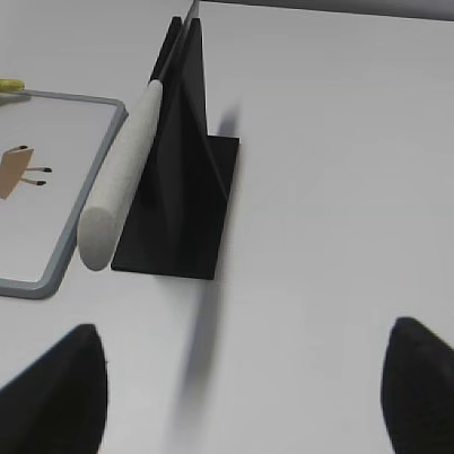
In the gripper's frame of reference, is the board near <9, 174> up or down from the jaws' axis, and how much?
Down 6.0 cm.

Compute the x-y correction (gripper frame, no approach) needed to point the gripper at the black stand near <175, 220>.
Left 4.7 cm / down 6.9 cm.

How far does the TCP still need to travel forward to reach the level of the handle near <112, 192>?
About 15.0 cm.

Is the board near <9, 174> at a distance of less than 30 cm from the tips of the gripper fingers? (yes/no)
No.

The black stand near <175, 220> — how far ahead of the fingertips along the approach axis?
About 26.5 cm.

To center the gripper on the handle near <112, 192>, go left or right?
Left.

